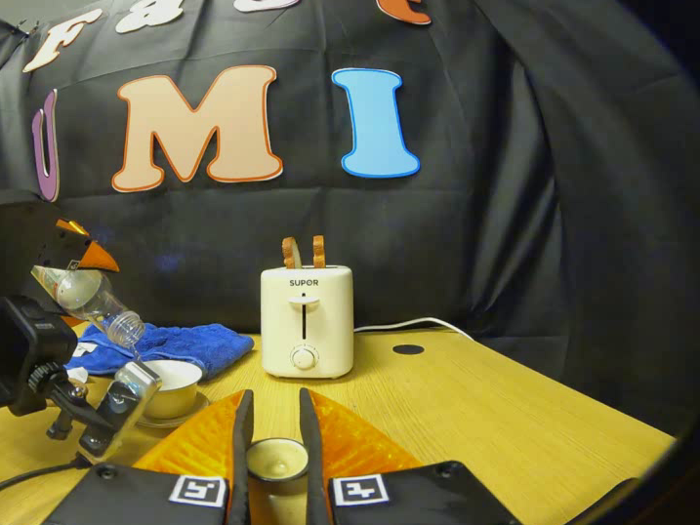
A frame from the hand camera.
Question: Say whether the point at (482, 302) sits closer to the lens than the point at (96, 384) does. (Y/N)
Answer: N.

Question: How far back from the lens is the point at (259, 192), in centimetres?
Answer: 60.1 centimetres from the camera.

Question: Find the real distance, not the image one, between the point at (218, 218) and the point at (451, 209). Answer in centimetres.
Answer: Straight line: 49.6 centimetres.

Question: What distance separates the point at (451, 209) from the camera, in centimetres?
Answer: I'd say 64.6 centimetres.

